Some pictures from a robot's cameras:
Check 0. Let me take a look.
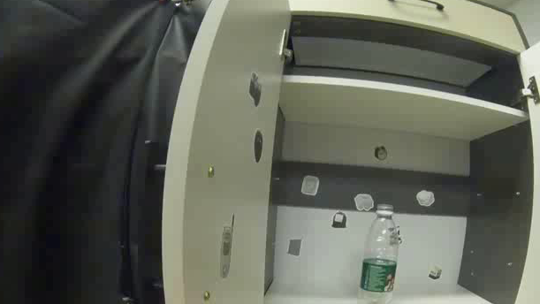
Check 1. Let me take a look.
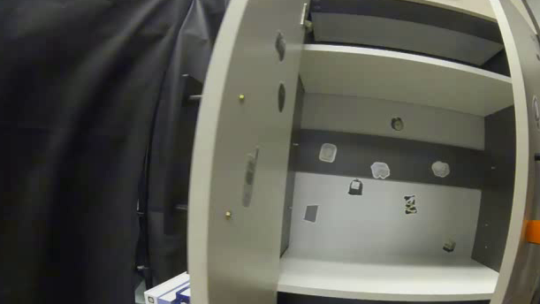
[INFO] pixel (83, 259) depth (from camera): 53.7 cm
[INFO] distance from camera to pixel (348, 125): 67.1 cm
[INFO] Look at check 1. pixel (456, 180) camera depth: 59.2 cm
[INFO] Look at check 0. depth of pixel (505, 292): 32.9 cm
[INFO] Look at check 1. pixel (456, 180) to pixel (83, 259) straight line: 95.6 cm
